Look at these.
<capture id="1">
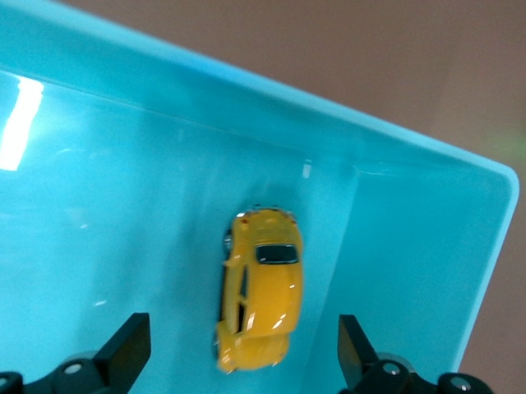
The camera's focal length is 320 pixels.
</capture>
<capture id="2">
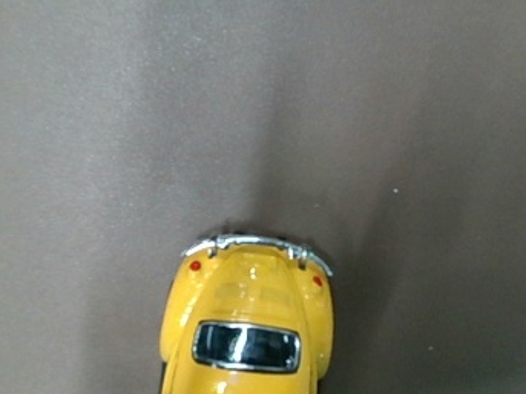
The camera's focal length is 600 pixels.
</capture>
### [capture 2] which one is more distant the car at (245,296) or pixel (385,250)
pixel (385,250)

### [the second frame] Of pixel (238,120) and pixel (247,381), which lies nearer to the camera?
pixel (247,381)

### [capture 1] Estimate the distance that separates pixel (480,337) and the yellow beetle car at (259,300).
roughly 29cm

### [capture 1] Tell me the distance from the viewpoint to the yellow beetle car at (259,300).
roughly 17cm

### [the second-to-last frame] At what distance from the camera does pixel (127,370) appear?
roughly 13cm

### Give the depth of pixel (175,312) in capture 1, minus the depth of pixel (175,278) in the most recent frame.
4cm

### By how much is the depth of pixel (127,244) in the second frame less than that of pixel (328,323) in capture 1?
6cm

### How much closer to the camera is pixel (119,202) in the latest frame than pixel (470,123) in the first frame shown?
10cm

